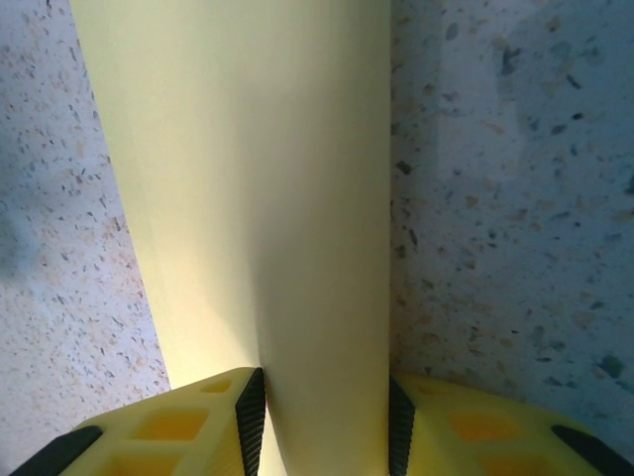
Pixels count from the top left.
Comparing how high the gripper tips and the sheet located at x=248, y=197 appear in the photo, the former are lower.
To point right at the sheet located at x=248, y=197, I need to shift 2 cm left and 4 cm up.
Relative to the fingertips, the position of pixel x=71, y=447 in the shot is lower.
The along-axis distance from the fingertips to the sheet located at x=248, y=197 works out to 1 cm.
